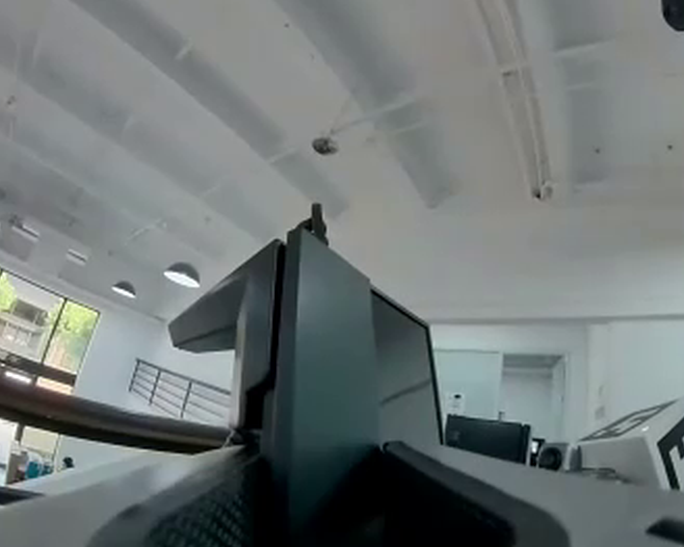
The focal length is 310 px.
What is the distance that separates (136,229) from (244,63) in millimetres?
3925

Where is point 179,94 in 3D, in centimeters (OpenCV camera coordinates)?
(-177.0, -202.5, 300.1)

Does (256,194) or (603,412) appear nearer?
(603,412)

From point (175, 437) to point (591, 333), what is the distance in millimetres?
4490

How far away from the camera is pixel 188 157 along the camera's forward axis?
387.5cm

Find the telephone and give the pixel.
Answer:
(327, 471)

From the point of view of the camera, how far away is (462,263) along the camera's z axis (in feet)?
10.808

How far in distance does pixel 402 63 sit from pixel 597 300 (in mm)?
2630

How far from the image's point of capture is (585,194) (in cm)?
277.7

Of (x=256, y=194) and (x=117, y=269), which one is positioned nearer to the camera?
(x=256, y=194)

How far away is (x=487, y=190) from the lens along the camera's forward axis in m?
3.385

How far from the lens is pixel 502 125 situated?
2.570 m

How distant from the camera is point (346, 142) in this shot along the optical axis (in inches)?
130.52

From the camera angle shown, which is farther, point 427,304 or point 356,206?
point 356,206

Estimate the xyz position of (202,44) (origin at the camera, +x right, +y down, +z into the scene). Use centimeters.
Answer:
(-130.7, -224.5, 251.9)

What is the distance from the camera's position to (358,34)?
2189 mm

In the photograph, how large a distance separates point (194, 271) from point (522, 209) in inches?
164.01

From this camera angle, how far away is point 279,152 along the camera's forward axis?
3.667m
